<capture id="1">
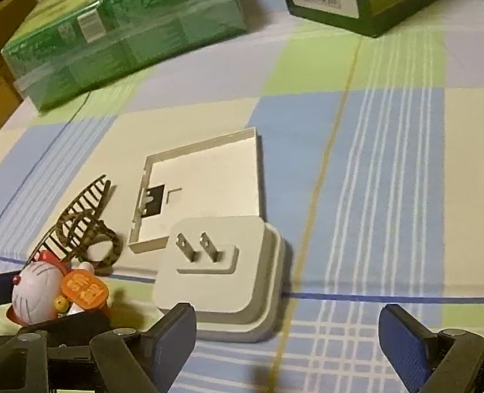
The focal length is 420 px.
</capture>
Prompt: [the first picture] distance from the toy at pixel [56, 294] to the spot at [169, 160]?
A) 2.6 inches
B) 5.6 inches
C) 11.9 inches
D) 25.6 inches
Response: B

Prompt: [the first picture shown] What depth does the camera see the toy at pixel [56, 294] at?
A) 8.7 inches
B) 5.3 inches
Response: A

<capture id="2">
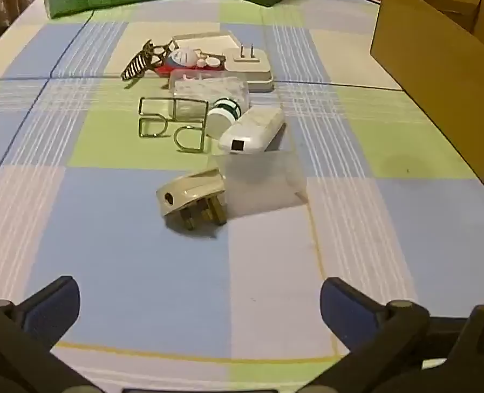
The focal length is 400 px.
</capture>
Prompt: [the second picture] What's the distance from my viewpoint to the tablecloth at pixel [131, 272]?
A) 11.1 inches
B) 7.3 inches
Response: A

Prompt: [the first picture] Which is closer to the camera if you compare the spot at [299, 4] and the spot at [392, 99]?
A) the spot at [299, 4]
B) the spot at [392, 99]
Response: B

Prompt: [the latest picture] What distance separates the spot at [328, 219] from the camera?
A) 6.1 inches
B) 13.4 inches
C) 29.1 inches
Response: B

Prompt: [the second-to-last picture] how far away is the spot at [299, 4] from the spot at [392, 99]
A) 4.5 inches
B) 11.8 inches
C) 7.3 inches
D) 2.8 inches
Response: C

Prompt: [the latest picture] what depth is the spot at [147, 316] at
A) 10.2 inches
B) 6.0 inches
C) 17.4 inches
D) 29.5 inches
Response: A

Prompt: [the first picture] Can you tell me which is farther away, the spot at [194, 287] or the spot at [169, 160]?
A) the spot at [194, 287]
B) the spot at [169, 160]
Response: B

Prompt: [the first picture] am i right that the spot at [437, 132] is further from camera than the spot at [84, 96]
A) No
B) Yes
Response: A

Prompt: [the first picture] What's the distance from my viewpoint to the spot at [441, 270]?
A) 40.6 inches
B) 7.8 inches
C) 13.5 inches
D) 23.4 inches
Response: B

